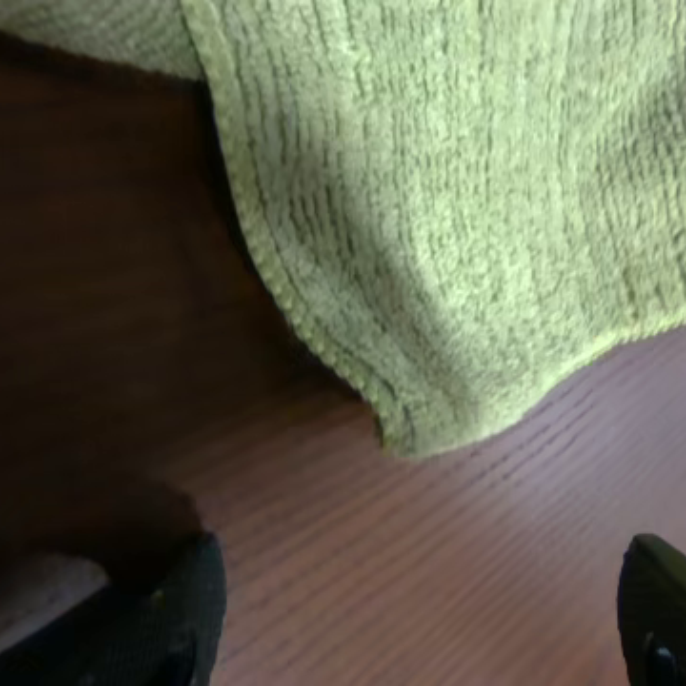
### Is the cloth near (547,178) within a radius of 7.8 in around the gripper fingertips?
Yep

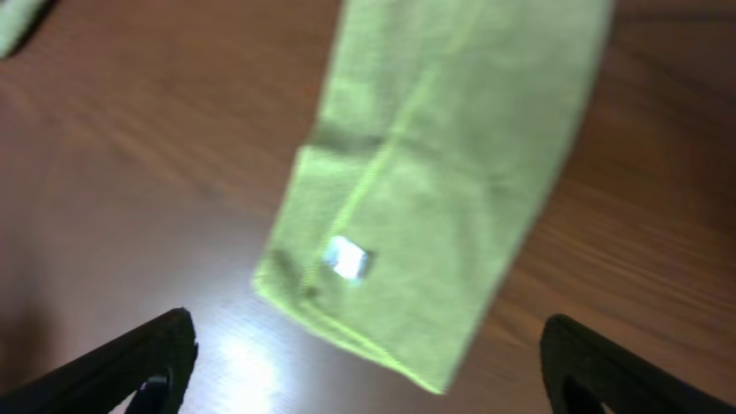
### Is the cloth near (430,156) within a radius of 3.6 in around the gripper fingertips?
Nope

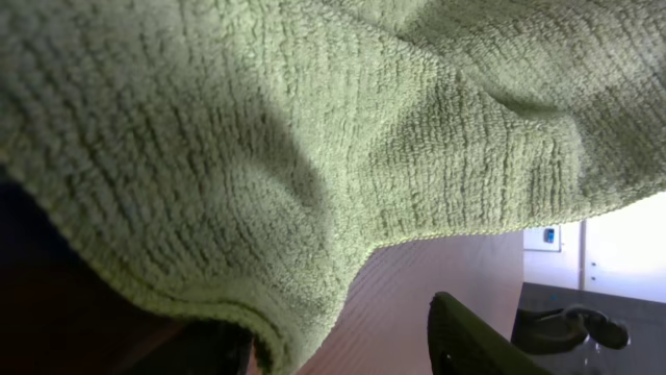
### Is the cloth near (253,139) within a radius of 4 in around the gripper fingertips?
Yep

